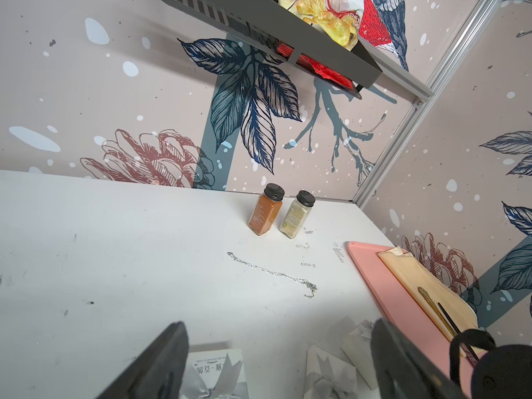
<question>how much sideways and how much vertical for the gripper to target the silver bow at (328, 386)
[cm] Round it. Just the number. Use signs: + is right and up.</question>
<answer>7, -26</answer>
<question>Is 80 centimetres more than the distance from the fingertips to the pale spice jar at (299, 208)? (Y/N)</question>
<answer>Y</answer>
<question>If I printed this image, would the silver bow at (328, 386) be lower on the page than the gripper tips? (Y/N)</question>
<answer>Y</answer>
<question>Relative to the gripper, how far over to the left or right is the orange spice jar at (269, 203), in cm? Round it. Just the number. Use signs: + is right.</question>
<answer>-2</answer>
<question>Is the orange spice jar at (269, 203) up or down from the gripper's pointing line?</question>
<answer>down</answer>
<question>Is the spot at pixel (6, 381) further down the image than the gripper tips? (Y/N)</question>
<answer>Y</answer>
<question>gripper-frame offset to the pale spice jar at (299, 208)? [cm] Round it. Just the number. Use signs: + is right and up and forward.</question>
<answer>5, -17, 40</answer>
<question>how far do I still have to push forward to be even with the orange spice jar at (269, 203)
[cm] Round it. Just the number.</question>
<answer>37</answer>
